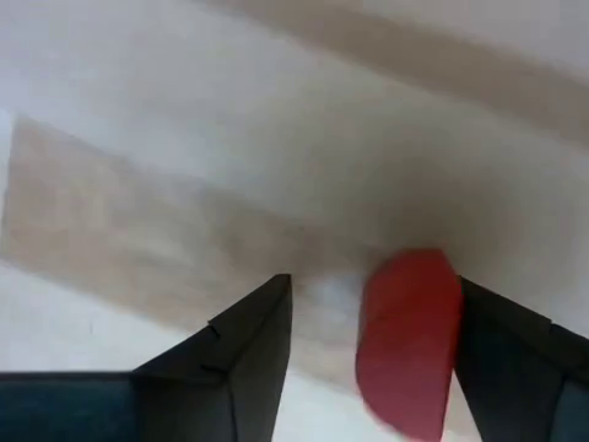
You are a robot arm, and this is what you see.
[request] The surface at x=584, y=187 or the surface at x=87, y=324, farther from camera?
[reply] the surface at x=87, y=324
[request] I need to know: is the small red block at x=409, y=344 over 0.053 metres from the camera? (Y/N)
[reply] Y
[request] In this picture, how far from the camera is the surface at x=374, y=37?
[reply] 0.097 metres
[request] For this image, determine the depth of the surface at x=377, y=204.
[reply] 0.106 metres
[request] Determine the distance from the surface at x=463, y=419 to the small red block at x=409, y=344.
[reply] 0.055 metres
[request] Is the surface at x=463, y=419 more in the foreground than the surface at x=488, y=62? (Y/N)
[reply] N
[request] How far does the surface at x=112, y=149 lie from the point of view of this shot?
[reply] 0.113 metres
